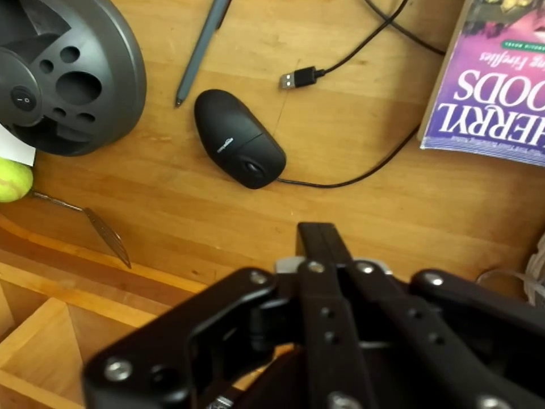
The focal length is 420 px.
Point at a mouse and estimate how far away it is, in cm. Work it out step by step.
Position in the image: (238, 136)
Edge pixels: (198, 96), (271, 182)
Size in the image = √((271 - 198)² + (182 - 96)²) = 113 px
True size ≈ 10.6 cm
Distance = focal length × true size / size in the image = 420 × 10.6 / 113 = 39.4 cm
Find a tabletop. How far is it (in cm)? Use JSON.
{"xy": [395, 210], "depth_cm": 39.2}
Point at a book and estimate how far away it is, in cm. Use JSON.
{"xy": [514, 90], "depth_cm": 27.3}
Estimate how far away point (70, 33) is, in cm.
35.0
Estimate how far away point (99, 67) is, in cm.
36.3
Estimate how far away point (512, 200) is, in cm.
34.7
